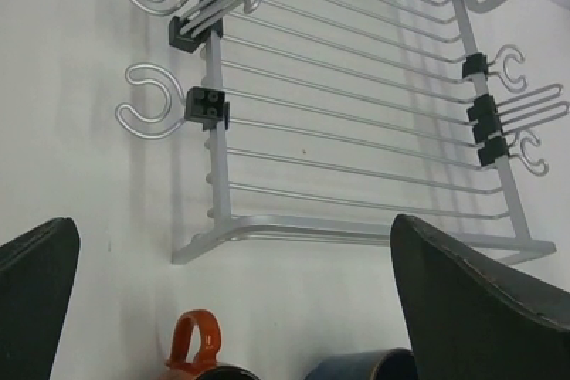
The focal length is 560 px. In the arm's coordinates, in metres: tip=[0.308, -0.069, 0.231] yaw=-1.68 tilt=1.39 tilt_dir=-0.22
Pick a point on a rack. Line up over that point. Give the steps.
Rack: pixel (345, 105)
Going straight down, the gripper lands at: (48, 346)
Offset right in the image ≈ 0.237 m
Offset up in the image ≈ 0.236 m
Image right, in the arm's axes = (cos(yaw), sin(yaw)) = (cos(-1.68), sin(-1.68)) = (-0.109, -0.994)
Image up, in the arm's axes = (-sin(yaw), cos(yaw)) = (0.994, -0.109)
Move = offset right × image right + offset up × image up = 0.237 × (-0.109, -0.994) + 0.236 × (0.994, -0.109) = (0.209, -0.261) m
Goal = tip + move = (0.308, -0.069) + (0.209, -0.261) = (0.517, -0.330) m
Length of the move = √(0.209² + (-0.261)²) = 0.334 m
Lined up before the move (within 0.02 m)? 0.334 ≥ 0.02, so no
